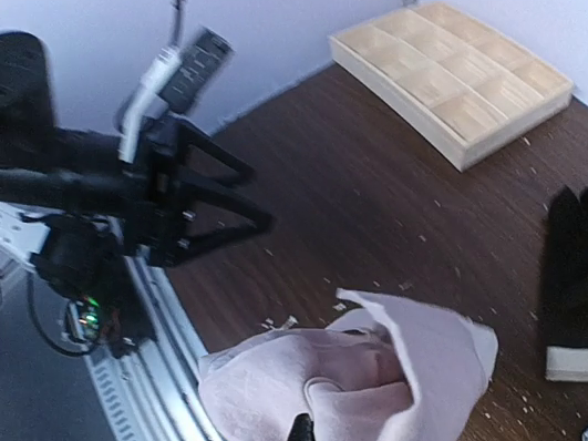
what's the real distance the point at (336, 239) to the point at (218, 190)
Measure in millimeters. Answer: Approximately 256 mm.
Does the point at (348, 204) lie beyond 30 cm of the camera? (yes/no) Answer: Yes.
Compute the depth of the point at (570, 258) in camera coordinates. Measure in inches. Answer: Approximately 13.9 in.
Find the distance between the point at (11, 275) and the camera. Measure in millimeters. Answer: Approximately 556 mm.
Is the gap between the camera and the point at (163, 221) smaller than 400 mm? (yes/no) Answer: Yes.
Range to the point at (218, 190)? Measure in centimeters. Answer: Approximately 22.9 cm.
